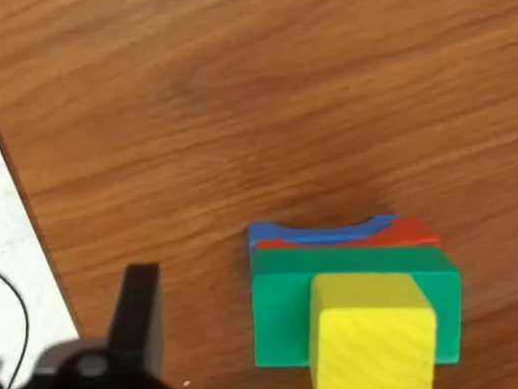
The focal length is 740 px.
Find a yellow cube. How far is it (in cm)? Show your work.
Location: (370, 307)
Endpoints: (310, 345), (435, 345)
Size in pixels = 435 - 310 = 125 px
True size ≈ 3.1 cm
Distance = focal length · true size / size in pixels = 740 · 3.1 / 125 = 18.4 cm
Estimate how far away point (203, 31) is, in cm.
28.5
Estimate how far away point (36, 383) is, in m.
0.114
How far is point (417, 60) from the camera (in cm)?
28.3
